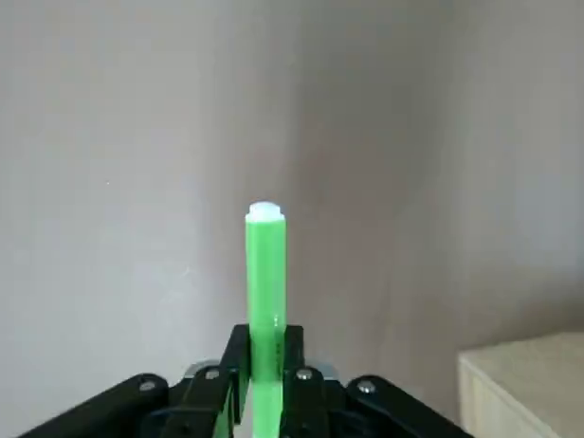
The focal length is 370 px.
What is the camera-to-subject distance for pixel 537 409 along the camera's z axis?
0.915 ft

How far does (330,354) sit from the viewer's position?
359 mm

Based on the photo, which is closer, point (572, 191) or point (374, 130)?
point (374, 130)

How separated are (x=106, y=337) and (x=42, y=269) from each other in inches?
3.30

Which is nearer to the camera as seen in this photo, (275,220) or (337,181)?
(275,220)

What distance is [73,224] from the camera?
32.3 centimetres

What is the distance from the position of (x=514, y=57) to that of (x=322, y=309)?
302 millimetres

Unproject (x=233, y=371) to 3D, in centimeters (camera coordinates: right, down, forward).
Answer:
(-1.8, 4.8, 11.5)

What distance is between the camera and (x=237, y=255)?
34.0 cm

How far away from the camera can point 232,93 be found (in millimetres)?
327

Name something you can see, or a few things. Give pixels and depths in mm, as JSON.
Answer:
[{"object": "green stick", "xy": [265, 276], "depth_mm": 148}]

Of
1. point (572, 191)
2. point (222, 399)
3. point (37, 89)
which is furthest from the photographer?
point (572, 191)

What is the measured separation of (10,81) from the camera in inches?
12.10

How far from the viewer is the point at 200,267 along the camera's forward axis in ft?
1.108

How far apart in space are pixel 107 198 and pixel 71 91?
95 mm

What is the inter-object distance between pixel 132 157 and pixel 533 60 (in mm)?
385

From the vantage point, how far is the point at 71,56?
1.018 feet

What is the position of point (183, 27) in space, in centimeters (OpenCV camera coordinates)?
(-9.4, -16.5, 31.7)
